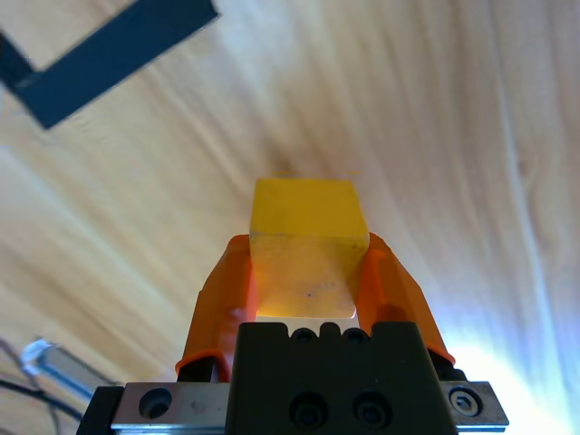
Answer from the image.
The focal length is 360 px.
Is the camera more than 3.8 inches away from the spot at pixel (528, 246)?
Yep
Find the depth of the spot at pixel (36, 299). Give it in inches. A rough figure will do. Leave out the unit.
10
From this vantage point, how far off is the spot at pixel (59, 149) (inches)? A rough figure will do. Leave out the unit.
7
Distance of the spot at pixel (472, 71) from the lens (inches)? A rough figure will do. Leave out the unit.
5
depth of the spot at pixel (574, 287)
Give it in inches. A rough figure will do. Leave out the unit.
8
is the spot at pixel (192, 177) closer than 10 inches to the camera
Yep
